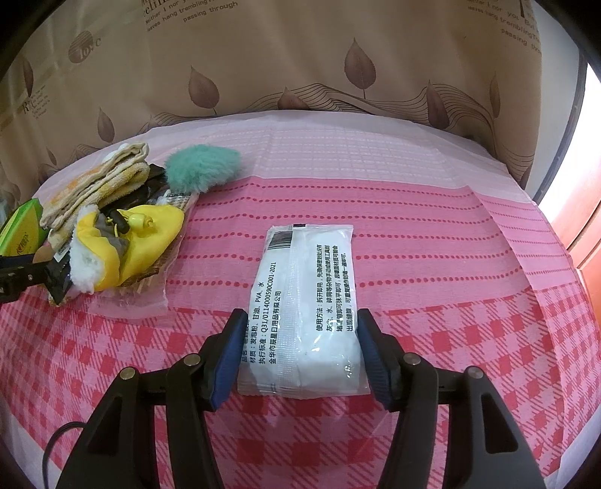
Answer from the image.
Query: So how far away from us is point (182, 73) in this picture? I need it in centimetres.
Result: 25.1 centimetres.
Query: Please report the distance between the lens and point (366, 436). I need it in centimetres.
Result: 8.1 centimetres.
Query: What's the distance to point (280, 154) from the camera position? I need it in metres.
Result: 0.236 metres.
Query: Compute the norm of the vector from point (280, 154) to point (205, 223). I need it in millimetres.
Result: 119 millimetres.
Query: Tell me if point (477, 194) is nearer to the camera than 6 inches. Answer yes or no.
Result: No.
